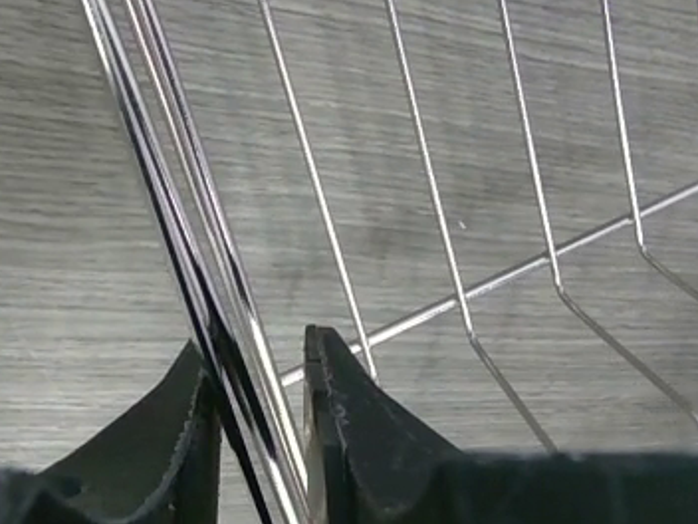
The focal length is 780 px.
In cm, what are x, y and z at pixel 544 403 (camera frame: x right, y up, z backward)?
(6.8, -4.9, -27.8)

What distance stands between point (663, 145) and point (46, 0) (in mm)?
195

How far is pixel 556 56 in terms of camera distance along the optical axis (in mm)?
234

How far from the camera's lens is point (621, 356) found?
0.286 m

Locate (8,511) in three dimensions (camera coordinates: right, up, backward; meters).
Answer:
(-0.014, -0.011, -0.032)

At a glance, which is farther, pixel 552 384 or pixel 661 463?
pixel 552 384

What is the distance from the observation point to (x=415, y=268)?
0.781 feet

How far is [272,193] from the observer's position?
0.212 m

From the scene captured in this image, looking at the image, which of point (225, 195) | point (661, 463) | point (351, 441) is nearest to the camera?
point (661, 463)

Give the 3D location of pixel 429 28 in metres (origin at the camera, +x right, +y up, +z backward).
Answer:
(0.022, 0.064, -0.215)

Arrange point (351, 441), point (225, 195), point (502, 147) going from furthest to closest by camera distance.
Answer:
point (502, 147)
point (225, 195)
point (351, 441)

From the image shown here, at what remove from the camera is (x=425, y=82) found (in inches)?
8.66

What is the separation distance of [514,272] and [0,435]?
0.526 feet

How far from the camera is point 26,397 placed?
0.202 meters

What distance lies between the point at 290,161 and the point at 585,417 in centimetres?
15.2

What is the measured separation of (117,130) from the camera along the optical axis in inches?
7.47

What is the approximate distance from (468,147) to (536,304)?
62 mm

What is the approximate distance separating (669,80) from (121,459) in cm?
22.8

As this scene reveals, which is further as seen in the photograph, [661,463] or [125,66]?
[125,66]

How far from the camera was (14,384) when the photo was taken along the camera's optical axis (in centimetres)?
19.9

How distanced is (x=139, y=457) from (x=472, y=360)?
0.614 feet

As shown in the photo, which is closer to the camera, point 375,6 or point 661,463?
point 661,463

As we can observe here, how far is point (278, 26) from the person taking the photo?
198 mm
